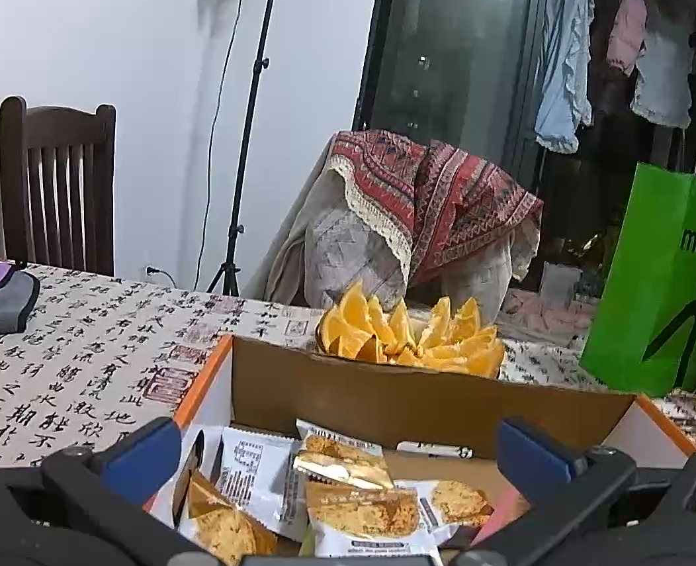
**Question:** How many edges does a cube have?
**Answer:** A cube has twelve edges.

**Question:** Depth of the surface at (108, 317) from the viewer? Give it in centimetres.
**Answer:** 47

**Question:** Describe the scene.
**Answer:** A gripper is held over an open cardboard box of wrapped snacks on a table covered with a cloth printed with Chinese characters. Cut orange wedges and a bright green bag are also on the table. Behind it are a wooden chair, a black stand, a seat draped with a patterned red cloth, and hanging clothes.

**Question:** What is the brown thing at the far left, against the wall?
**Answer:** It is a dark wooden chair with a slatted back.

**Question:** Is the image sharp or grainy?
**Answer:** Somewhat soft and grainy.

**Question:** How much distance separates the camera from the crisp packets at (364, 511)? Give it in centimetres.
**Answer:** 23

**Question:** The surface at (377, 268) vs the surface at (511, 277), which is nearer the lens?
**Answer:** surface at (377, 268)

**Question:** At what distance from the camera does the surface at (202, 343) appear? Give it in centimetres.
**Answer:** 46

